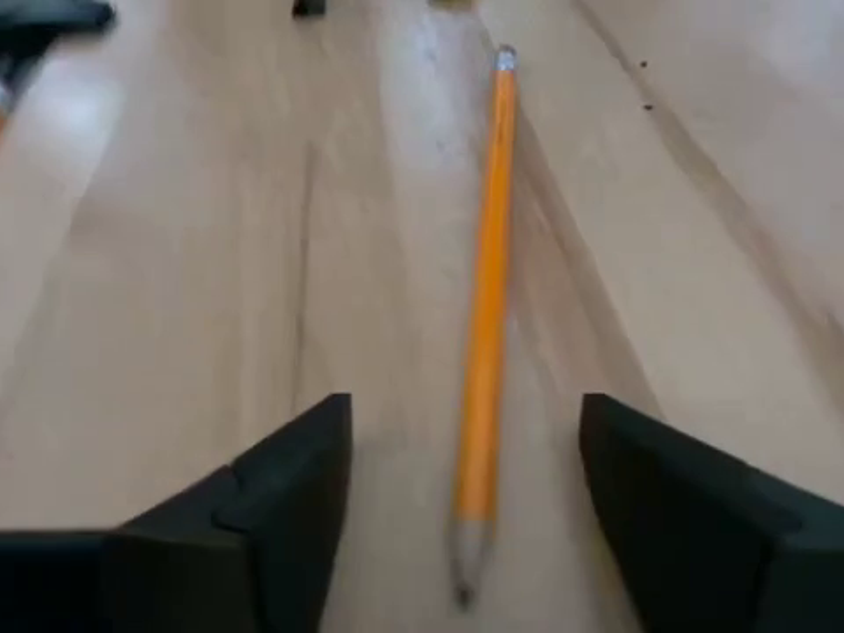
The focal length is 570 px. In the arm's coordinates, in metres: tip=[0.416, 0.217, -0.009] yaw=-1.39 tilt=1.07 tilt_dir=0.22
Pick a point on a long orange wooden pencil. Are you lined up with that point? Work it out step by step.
Long orange wooden pencil: at (475, 486)
Going straight down, the gripper lands at: (465, 415)
Gap right in the image ≈ 0.001 m
Gap up in the image ≈ -0.015 m
Image right, in the arm's axes = (cos(yaw), sin(yaw)) = (cos(-1.39), sin(-1.39)) = (0.180, -0.984)
Image up, in the arm's axes = (-sin(yaw), cos(yaw)) = (0.984, 0.180)
Move = gap right × image right + gap up × image up = 0.001 × (0.180, -0.984) + (-0.015) × (0.984, 0.180) = (-0.015, -0.004) m
Target = tip + move = (0.416, 0.217) + (-0.015, -0.004) = (0.401, 0.213) m
Distance to move = √((-0.015)² + (-0.004)²) = 0.016 m
Lined up (within 0.02 m)? 0.016 < 0.02, so yes
